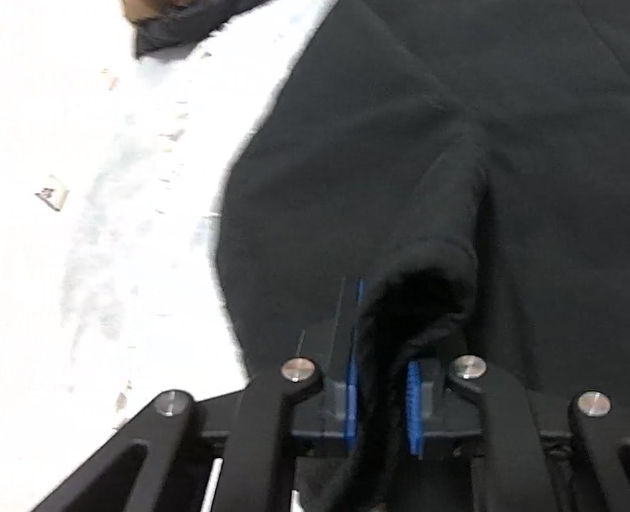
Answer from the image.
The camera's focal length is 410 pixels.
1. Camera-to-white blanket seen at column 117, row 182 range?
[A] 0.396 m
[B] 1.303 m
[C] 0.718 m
A
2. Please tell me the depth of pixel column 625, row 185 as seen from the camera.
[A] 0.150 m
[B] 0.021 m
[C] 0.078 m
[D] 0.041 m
A
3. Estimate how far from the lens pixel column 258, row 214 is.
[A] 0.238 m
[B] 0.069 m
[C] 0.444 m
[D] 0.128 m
A
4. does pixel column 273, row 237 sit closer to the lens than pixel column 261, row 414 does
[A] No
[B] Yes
A
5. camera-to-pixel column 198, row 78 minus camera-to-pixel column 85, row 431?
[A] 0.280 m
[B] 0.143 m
B
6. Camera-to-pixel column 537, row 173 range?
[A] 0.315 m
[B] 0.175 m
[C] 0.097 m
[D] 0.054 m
B
